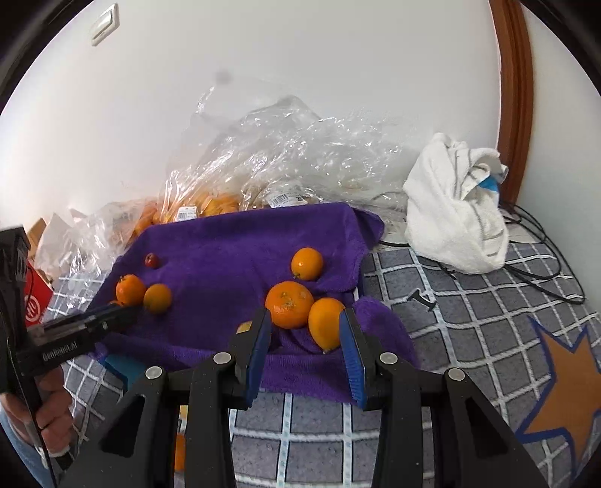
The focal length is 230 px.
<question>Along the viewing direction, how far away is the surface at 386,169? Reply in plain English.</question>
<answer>Close to 343 mm.</answer>
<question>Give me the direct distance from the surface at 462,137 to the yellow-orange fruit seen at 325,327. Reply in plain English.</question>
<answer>Straight line: 450 mm.</answer>
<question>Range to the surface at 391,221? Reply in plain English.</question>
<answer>It's roughly 305 mm from the lens.</answer>
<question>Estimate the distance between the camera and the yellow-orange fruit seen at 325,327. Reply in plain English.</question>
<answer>Roughly 163 mm from the viewpoint.</answer>
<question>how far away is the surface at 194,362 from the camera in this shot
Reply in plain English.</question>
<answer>The camera is 150 mm from the surface at 194,362.</answer>
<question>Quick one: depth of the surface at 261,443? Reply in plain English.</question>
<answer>Around 121 mm.</answer>
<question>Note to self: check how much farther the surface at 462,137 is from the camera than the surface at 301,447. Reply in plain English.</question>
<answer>223 mm farther.</answer>
